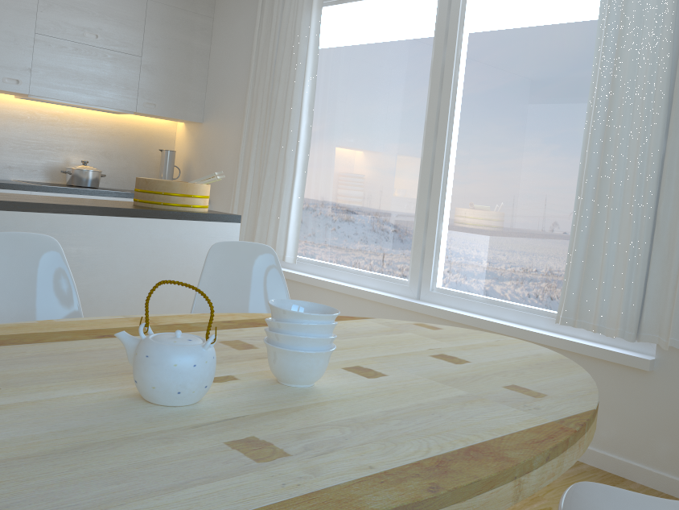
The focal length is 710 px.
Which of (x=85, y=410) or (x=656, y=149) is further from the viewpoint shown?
(x=656, y=149)

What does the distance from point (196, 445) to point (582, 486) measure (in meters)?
1.11

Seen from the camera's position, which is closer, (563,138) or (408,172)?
(563,138)

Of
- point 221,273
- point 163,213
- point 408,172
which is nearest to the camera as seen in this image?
point 221,273

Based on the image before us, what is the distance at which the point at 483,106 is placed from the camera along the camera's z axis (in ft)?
12.8

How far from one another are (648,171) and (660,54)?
0.51 m

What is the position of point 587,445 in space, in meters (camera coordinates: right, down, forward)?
(0.50, 0.38, 1.50)

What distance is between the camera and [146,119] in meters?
5.73

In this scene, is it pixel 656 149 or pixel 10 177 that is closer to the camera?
pixel 656 149

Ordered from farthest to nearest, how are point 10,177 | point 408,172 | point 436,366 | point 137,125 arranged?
1. point 137,125
2. point 10,177
3. point 408,172
4. point 436,366

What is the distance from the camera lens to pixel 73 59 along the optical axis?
485 cm

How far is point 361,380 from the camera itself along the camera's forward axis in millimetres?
1570

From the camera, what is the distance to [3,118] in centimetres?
495

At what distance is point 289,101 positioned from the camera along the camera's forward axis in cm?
478

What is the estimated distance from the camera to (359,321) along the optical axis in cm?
227

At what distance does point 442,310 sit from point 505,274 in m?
0.39

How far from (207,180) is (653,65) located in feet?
6.95

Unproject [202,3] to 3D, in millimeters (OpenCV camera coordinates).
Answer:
(-1091, -1994, 5498)

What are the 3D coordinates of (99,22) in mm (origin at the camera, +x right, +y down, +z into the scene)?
(-1720, -1656, 4937)

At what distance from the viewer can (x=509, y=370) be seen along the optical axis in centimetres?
183

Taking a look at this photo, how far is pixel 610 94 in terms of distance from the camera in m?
3.20

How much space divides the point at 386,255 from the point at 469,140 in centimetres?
88

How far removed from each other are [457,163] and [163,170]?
2661 mm
